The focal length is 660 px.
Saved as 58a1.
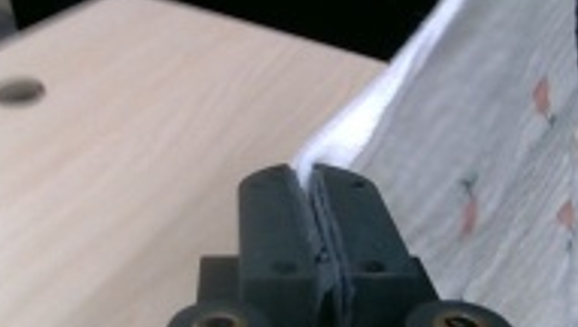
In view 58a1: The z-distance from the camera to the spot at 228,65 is 0.657 m.
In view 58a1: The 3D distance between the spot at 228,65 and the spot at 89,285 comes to 0.312 m.
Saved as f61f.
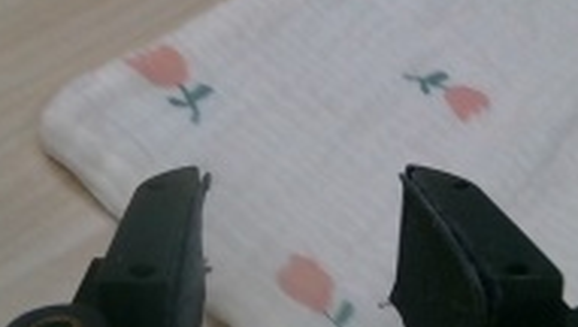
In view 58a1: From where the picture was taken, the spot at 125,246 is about 0.439 m away.
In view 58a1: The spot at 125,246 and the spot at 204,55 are 0.284 m apart.
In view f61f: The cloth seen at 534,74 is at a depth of 0.245 m.
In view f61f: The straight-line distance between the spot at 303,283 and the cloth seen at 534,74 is 0.131 m.
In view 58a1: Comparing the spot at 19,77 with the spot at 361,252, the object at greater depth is the spot at 19,77.
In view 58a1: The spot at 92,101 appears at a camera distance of 0.583 m.
